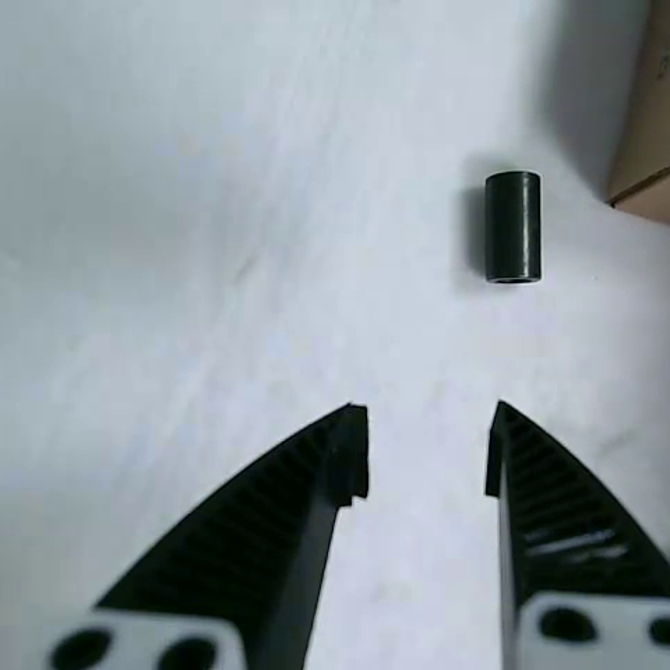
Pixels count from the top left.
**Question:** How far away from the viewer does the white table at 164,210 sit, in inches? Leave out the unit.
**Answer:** 8.6

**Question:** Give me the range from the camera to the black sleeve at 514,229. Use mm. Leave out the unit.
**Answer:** 211

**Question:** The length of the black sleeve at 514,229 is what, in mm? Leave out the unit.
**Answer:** 37

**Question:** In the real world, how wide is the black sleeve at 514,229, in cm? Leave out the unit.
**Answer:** 1.9

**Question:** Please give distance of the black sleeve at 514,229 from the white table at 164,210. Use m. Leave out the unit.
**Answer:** 0.120

